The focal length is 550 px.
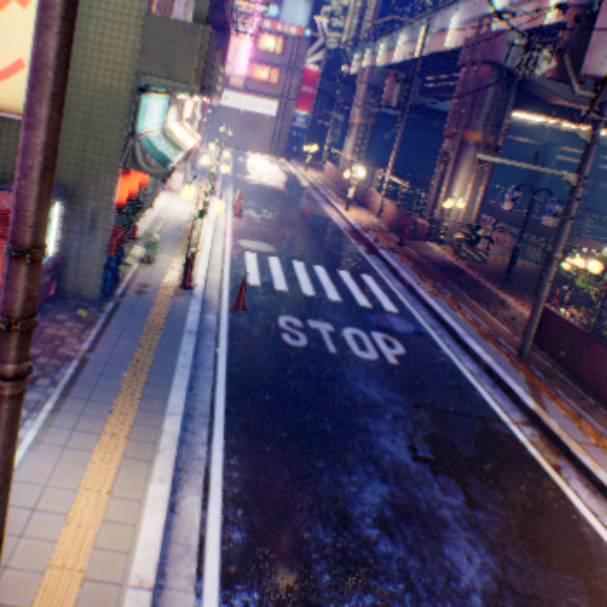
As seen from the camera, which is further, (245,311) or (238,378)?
(245,311)

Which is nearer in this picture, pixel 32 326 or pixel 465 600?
pixel 32 326

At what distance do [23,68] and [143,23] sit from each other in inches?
162

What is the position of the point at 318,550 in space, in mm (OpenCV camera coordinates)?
(112, 2584, 6459)

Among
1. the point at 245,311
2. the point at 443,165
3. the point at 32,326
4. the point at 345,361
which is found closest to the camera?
the point at 32,326

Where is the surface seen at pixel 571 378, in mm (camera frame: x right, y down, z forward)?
(5640, 1488, 12870)

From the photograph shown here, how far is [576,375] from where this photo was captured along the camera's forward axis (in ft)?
42.3

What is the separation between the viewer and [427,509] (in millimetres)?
7670

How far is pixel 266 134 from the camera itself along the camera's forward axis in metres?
54.4

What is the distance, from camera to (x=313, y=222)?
24727 millimetres

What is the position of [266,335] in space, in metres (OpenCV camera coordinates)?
(-0.81, 0.59, 11.52)

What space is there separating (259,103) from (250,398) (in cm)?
4901

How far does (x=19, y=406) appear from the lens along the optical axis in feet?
10.9

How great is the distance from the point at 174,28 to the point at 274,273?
26.4 feet

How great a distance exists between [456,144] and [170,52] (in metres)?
17.5

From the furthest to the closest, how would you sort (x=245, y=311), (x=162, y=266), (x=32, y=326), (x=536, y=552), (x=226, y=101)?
(x=226, y=101), (x=162, y=266), (x=245, y=311), (x=536, y=552), (x=32, y=326)

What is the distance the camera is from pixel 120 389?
7880 millimetres

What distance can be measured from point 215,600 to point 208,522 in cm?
95

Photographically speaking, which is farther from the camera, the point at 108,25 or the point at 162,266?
the point at 162,266

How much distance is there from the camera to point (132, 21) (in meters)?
8.81

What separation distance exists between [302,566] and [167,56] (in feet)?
26.1

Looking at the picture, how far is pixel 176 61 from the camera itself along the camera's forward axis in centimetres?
918

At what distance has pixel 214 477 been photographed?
7064mm
